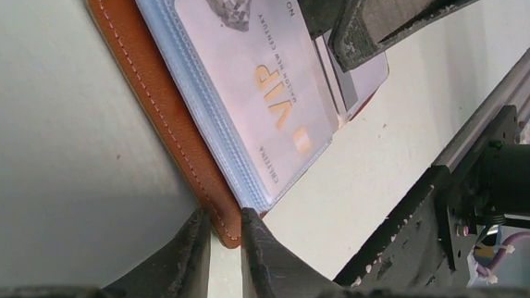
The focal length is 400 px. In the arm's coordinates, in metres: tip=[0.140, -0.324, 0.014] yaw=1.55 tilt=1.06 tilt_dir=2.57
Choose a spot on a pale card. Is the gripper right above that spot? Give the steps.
Pale card: pixel (261, 84)
Where the gripper would land: (222, 216)
Gap right in the picture ≈ 0.014 m
Gap up in the picture ≈ 0.050 m
Picture right, in the arm's axes = (cos(yaw), sin(yaw)) = (cos(1.55), sin(1.55)) = (0.021, 1.000)
Picture up, in the arm's axes = (-sin(yaw), cos(yaw)) = (-1.000, 0.021)
Move = gap right × picture right + gap up × picture up = 0.014 × (0.021, 1.000) + 0.050 × (-1.000, 0.021) = (-0.050, 0.015) m
Target = tip + move = (0.140, -0.324) + (-0.050, 0.015) = (0.090, -0.309) m
Length of the move = √((-0.050)² + 0.015²) = 0.052 m
Lined up (within 0.02 m)? 0.052 ≥ 0.02, so no
